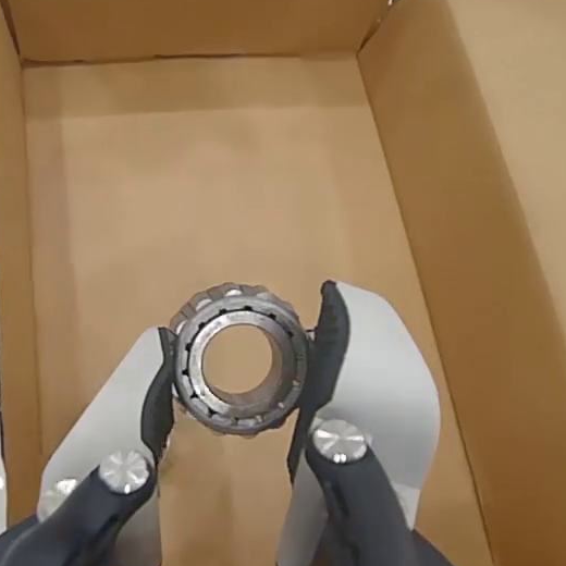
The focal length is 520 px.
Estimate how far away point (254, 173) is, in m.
0.278
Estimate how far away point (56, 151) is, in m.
0.270
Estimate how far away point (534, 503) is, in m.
0.208
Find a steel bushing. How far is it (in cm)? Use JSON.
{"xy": [233, 304], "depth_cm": 12.0}
